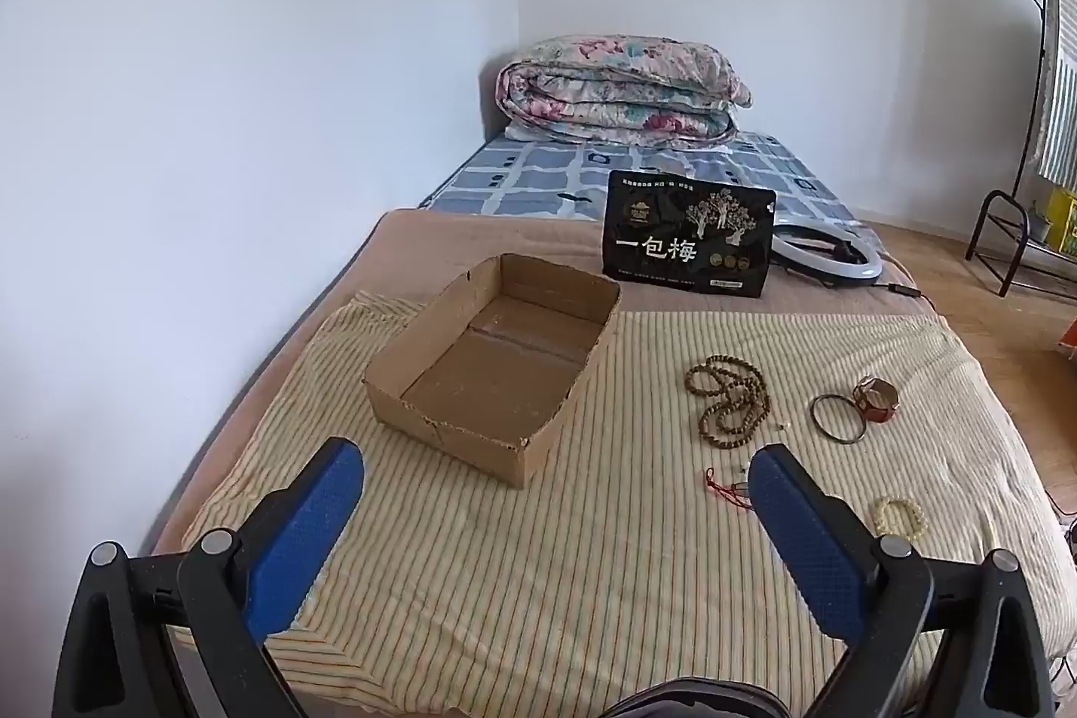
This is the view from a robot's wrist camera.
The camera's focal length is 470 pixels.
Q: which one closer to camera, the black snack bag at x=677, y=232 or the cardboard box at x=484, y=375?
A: The cardboard box
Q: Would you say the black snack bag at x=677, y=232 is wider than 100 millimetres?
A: Yes
